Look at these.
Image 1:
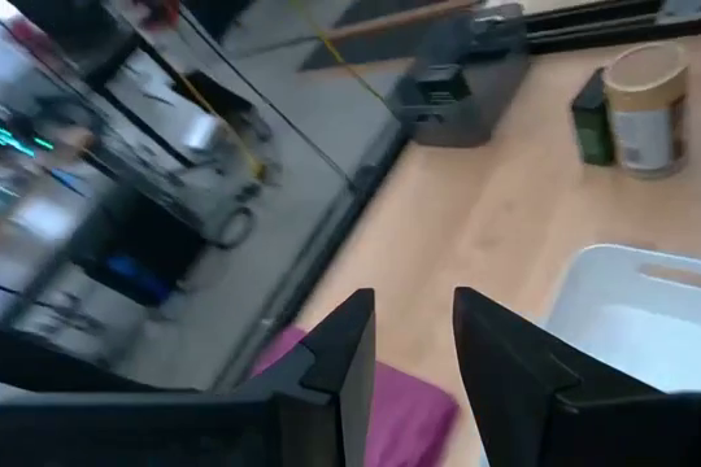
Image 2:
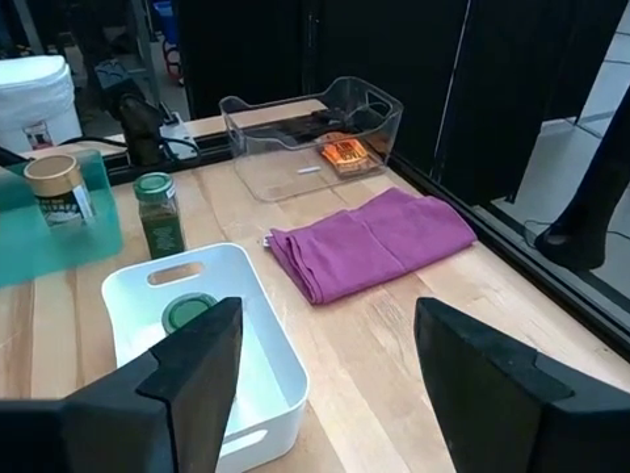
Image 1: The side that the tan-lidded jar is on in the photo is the right.
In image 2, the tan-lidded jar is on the left.
